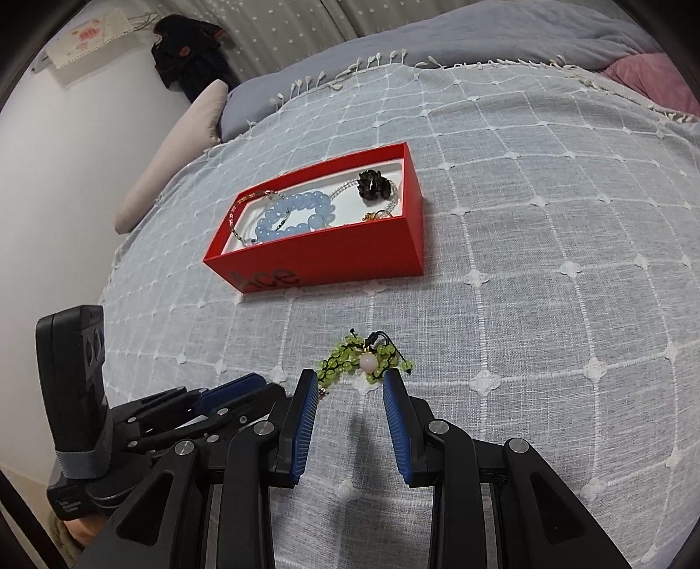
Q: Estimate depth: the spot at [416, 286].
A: Approx. 7.2 inches
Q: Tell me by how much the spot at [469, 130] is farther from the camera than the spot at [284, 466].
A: Approx. 7.0 inches
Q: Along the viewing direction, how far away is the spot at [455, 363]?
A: Approx. 5.8 inches
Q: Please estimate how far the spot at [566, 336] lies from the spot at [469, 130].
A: Approx. 10.1 inches
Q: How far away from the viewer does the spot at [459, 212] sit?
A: Approx. 7.8 inches
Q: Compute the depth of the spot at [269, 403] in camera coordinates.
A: Approx. 6.5 inches
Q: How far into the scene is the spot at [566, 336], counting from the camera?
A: Approx. 4.9 inches
